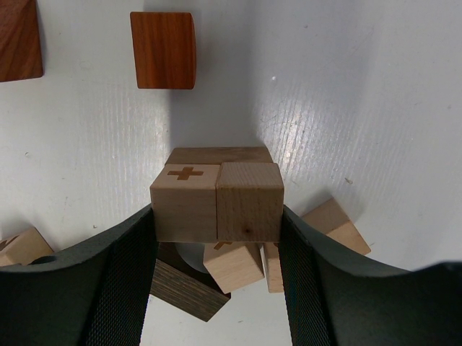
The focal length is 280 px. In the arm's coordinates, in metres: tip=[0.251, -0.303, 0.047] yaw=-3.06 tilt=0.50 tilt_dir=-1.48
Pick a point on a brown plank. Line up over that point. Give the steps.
Brown plank: at (246, 154)
Going straight down, the gripper lands at: (218, 208)
Error right in the image ≈ 0.015 m
Error up in the image ≈ 0.021 m
Image right, in the arm's axes = (cos(yaw), sin(yaw)) = (cos(-3.06), sin(-3.06)) = (-0.997, -0.082)
Image up, in the arm's axes = (-sin(yaw), cos(yaw)) = (0.082, -0.997)
Move = error right × image right + error up × image up = 0.015 × (-0.997, -0.082) + 0.021 × (0.082, -0.997) = (-0.013, -0.022) m
Target = tip + move = (0.251, -0.303) + (-0.013, -0.022) = (0.238, -0.325) m
Distance to move = √((-0.013)² + (-0.022)²) = 0.026 m
Lined up already (within 0.02 m)? 0.026 ≥ 0.02, so no
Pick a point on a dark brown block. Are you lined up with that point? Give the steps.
Dark brown block: at (164, 36)
Going straight down, the gripper lands at: (218, 208)
Error right in the image ≈ -0.027 m
Error up in the image ≈ 0.084 m
Image right, in the arm's axes = (cos(yaw), sin(yaw)) = (cos(-3.06), sin(-3.06)) = (-0.997, -0.082)
Image up, in the arm's axes = (-sin(yaw), cos(yaw)) = (0.082, -0.997)
Move = error right × image right + error up × image up = -0.027 × (-0.997, -0.082) + 0.084 × (0.082, -0.997) = (0.034, -0.082) m
Target = tip + move = (0.251, -0.303) + (0.034, -0.082) = (0.285, -0.385) m
Distance to move = √(0.034² + (-0.082)²) = 0.089 m
Lined up (within 0.02 m)? 0.089 ≥ 0.02, so no
